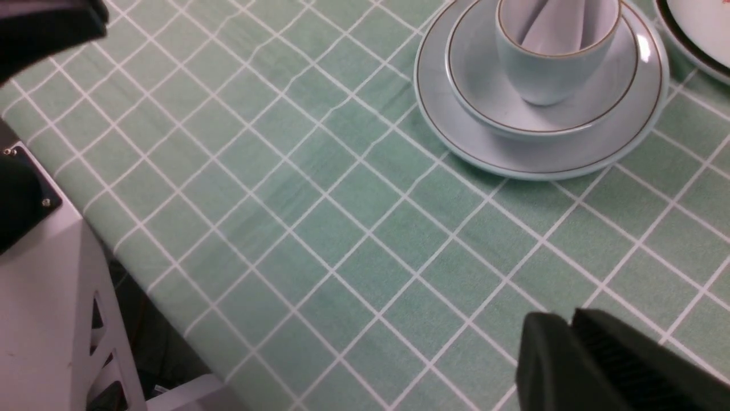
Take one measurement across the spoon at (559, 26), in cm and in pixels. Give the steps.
True size: about 3.2 cm
Edge pixels: (531, 24), (582, 28)
Size in pixels = sqrt((582 - 531)^2 + (28 - 24)^2) = 51 px
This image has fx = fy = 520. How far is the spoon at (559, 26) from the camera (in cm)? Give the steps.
Depth = focal length * true size / size in pixels = 520 * 3.2 / 51 = 32.6 cm
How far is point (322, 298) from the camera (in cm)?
37.5
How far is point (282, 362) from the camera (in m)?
0.363
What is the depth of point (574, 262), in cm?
35.7
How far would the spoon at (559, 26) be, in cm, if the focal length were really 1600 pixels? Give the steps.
Depth = focal length * true size / size in pixels = 1600 * 3.2 / 51 = 100.4 cm
